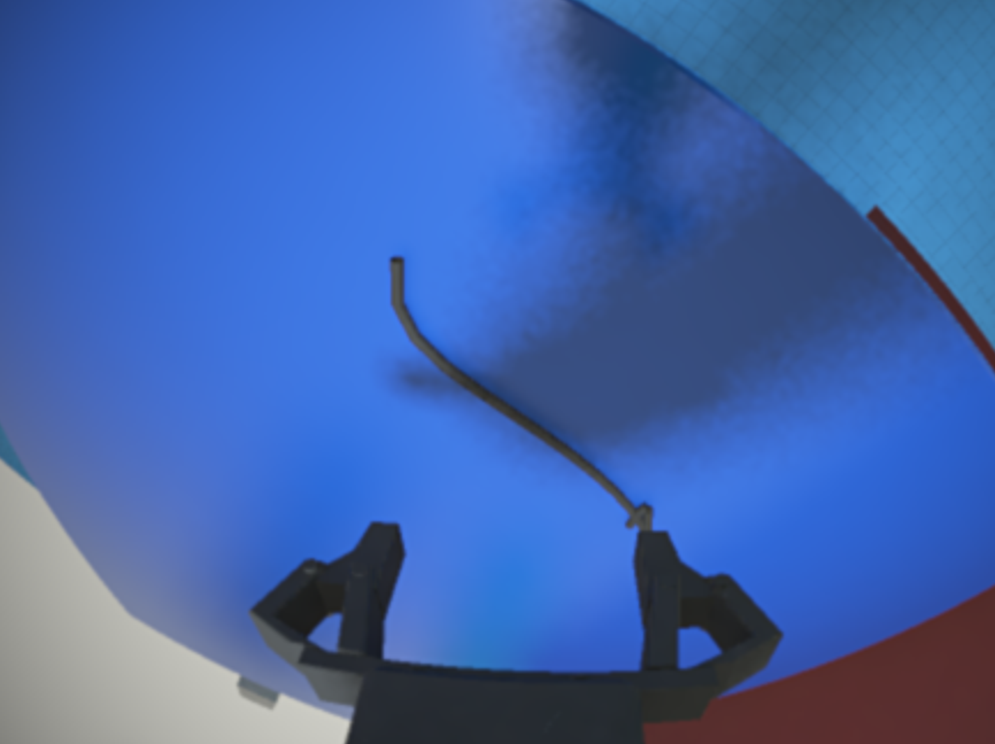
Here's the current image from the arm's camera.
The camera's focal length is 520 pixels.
Q1. Left/right offset of the surface at (297, 17) with respect to the end effector?
A1. Left: 82 mm

Q2. Left/right offset of the surface at (83, 311) with respect to the end effector?
A2. Left: 315 mm

Q3. Left/right offset of the surface at (389, 168) with respect to the end effector?
A3. Left: 52 mm

Q4. Would the surface at (83, 311) remain out ahead of the end effector after it moves 80 mm forward? Write 1 for yes and 0 for no.
A4. 1

